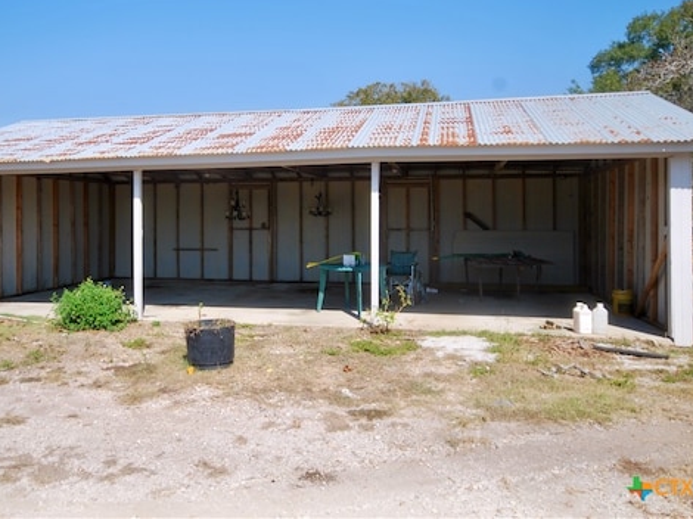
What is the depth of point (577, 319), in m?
7.338
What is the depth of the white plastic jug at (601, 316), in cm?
723.4
